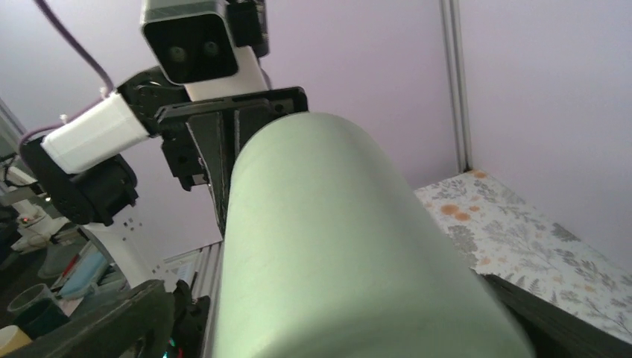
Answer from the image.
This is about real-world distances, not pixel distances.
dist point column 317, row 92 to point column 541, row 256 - 22.6 inches.
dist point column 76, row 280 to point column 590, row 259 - 48.6 inches.
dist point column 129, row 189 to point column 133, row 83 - 9.2 inches.
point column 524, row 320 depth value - 2.8 inches.
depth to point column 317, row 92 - 30.4 inches.
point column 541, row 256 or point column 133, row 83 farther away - Point column 541, row 256.
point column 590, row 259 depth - 21.6 inches.
